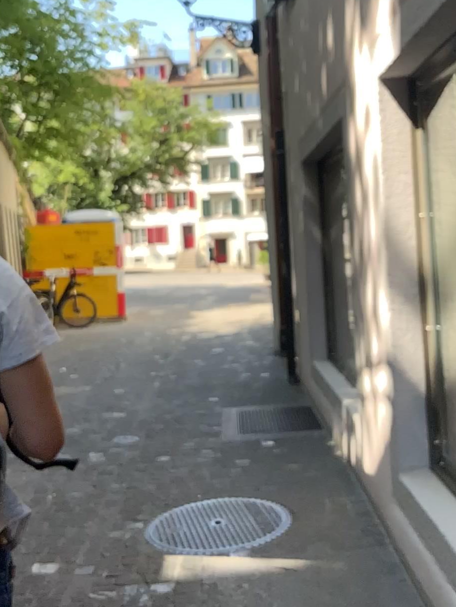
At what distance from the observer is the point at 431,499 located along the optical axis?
10.1 feet

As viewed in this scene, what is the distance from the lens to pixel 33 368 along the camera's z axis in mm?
1420

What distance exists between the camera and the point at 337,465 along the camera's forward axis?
5.03 meters

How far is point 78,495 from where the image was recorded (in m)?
4.77

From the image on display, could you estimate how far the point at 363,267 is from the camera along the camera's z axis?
3.87 metres

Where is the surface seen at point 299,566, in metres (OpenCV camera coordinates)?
(0.30, 1.11, 3.51)

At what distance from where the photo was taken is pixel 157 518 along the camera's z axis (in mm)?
4231

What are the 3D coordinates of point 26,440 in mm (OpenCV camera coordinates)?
(-339, 228, 1394)

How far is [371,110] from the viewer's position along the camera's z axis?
3.54m

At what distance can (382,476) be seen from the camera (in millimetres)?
3961

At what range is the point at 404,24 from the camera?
108 inches

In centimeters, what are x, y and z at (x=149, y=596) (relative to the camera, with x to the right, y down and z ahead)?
(-31, 117, 334)
